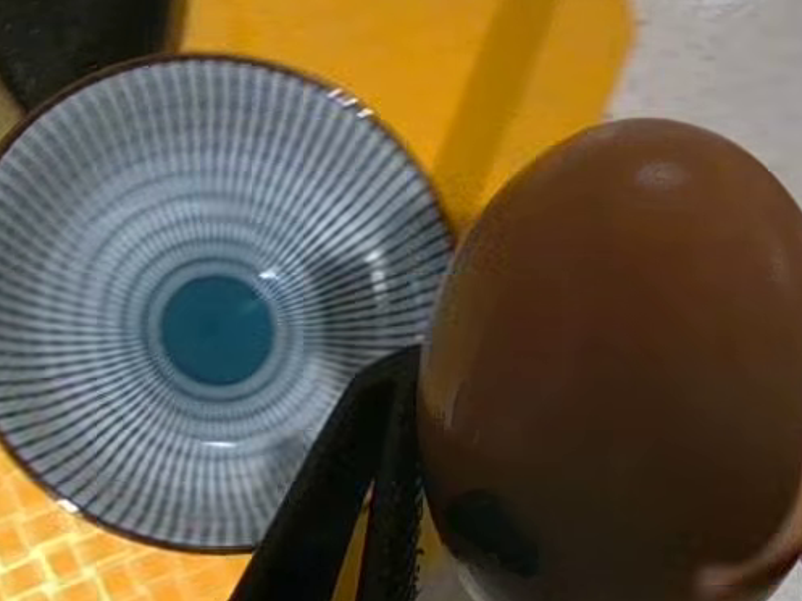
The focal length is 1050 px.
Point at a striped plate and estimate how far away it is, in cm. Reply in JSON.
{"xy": [205, 243], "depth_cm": 26.6}
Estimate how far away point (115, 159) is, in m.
0.240
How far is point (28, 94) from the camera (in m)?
0.254
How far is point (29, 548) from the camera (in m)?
0.274
